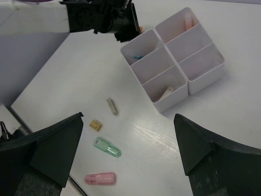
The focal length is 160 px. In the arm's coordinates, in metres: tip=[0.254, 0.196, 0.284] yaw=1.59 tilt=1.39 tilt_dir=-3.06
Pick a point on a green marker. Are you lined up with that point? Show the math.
Green marker: pixel (107, 147)
Where the gripper would land if it went straight down: (174, 158)
Gap right in the picture ≈ -0.169 m
Gap up in the picture ≈ 0.033 m
Picture right, in the arm's axes = (cos(yaw), sin(yaw)) = (cos(1.59), sin(1.59)) = (-0.019, 1.000)
Picture up, in the arm's axes = (-sin(yaw), cos(yaw)) = (-1.000, -0.019)
Move = gap right · picture right + gap up · picture up = -0.169 · (-0.019, 1.000) + 0.033 · (-1.000, -0.019) = (-0.030, -0.170) m
Goal = tip + move = (0.254, 0.196) + (-0.030, -0.170) = (0.224, 0.026) m
Distance to move = √((-0.030)² + (-0.170)²) = 0.173 m
Lined up (within 0.02 m)? 0.173 ≥ 0.02, so no
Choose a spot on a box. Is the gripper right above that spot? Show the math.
Box: pixel (204, 79)
Where the gripper would land if it went straight down: (174, 158)
Gap right in the picture ≈ 0.097 m
Gap up in the picture ≈ 0.161 m
Picture right, in the arm's axes = (cos(yaw), sin(yaw)) = (cos(1.59), sin(1.59)) = (-0.019, 1.000)
Picture up, in the arm's axes = (-sin(yaw), cos(yaw)) = (-1.000, -0.019)
Move = gap right · picture right + gap up · picture up = 0.097 · (-0.019, 1.000) + 0.161 · (-1.000, -0.019) = (-0.163, 0.094) m
Goal = tip + move = (0.254, 0.196) + (-0.163, 0.094) = (0.091, 0.290) m
Distance to move = √((-0.163)² + 0.094²) = 0.188 m
Lined up (within 0.02 m)? 0.188 ≥ 0.02, so no
